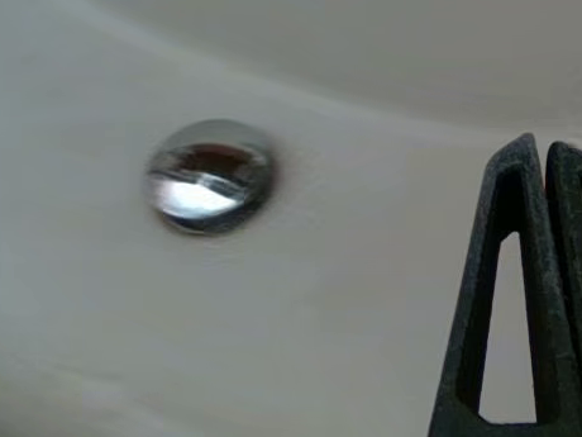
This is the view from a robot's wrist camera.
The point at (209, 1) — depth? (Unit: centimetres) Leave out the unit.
49.3
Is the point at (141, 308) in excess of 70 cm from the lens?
No
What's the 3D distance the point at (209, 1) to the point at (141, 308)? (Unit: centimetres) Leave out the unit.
18.0
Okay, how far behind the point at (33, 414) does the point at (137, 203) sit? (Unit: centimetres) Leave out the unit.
6.9
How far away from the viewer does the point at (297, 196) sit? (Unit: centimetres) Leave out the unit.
44.6
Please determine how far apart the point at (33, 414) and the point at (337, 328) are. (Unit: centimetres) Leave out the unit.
14.0
